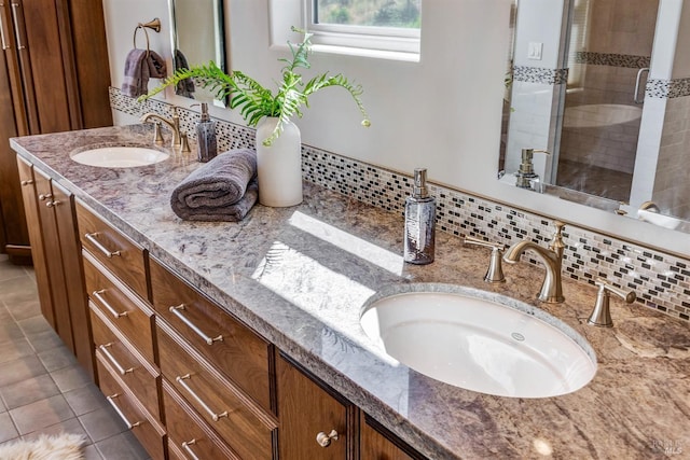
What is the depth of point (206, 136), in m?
2.256
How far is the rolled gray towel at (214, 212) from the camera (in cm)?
171.1
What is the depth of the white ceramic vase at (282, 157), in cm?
181.1
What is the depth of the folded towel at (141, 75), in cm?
272.9
